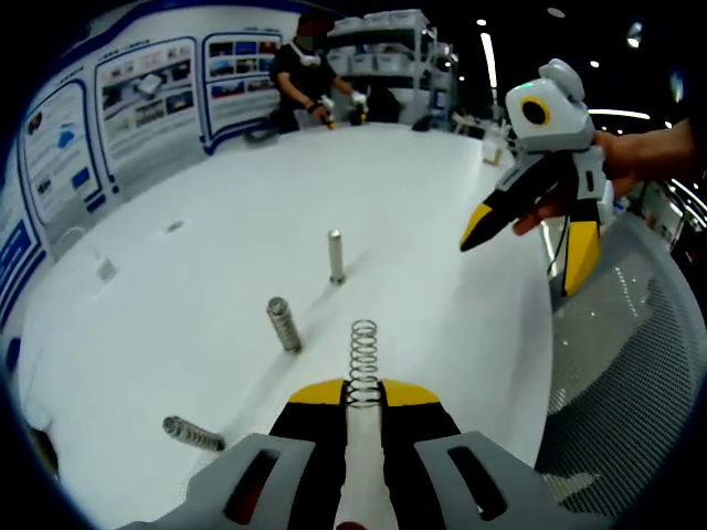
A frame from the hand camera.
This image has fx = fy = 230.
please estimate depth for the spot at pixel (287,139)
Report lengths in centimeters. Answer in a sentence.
The picture puts the spot at pixel (287,139) at a depth of 93.9 cm.
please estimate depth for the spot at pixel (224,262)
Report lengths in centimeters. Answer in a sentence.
The picture puts the spot at pixel (224,262) at a depth of 26.7 cm.
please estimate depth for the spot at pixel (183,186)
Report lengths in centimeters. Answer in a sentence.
The picture puts the spot at pixel (183,186) at a depth of 54.3 cm.
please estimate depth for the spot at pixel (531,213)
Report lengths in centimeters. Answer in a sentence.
The picture puts the spot at pixel (531,213) at a depth of 17.8 cm.
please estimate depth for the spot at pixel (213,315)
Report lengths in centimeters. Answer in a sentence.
The picture puts the spot at pixel (213,315) at a depth of 20.4 cm.
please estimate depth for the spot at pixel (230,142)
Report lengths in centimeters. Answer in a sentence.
The picture puts the spot at pixel (230,142) at a depth of 180.9 cm.
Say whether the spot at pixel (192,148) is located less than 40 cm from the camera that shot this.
No.
